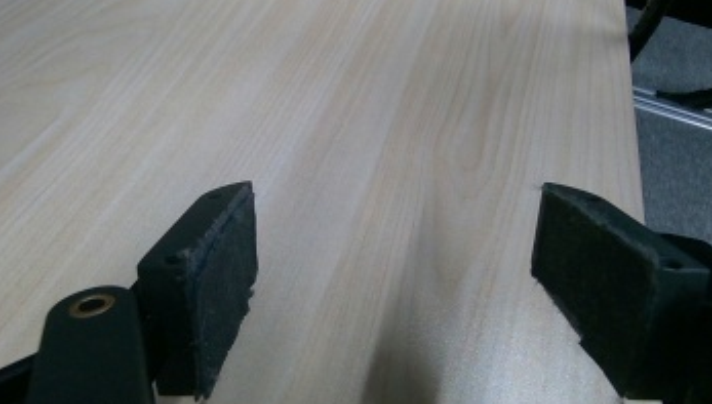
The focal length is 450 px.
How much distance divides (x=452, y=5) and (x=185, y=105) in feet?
0.513

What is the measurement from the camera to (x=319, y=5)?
0.763 feet

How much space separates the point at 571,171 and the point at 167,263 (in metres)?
0.167

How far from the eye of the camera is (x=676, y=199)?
1.070m

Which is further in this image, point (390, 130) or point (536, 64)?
point (536, 64)

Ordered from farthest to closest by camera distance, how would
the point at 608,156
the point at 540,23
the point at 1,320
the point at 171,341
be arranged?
the point at 540,23
the point at 608,156
the point at 1,320
the point at 171,341

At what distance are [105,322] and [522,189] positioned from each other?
0.503 feet

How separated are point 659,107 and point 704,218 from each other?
1.239 ft

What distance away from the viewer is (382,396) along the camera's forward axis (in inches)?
5.06

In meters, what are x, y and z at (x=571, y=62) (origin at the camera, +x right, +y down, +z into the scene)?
(0.111, -0.072, 0.226)

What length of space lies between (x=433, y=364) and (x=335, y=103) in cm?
11.3

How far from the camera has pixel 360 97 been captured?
0.645ft

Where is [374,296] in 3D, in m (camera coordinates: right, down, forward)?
(0.006, 0.030, 0.145)

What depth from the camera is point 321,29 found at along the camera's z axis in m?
0.221

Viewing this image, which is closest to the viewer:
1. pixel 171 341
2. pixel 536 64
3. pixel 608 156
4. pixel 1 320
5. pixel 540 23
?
pixel 171 341

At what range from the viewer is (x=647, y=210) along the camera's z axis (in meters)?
1.043

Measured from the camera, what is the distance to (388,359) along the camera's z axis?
0.134 meters

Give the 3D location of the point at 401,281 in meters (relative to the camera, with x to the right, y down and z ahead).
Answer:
(0.015, 0.026, 0.149)

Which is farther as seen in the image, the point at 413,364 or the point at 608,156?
the point at 608,156

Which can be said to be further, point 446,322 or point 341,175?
point 341,175

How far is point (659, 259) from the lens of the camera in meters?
0.068

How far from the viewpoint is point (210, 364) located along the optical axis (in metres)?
0.076

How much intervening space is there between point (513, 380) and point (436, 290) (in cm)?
3.5
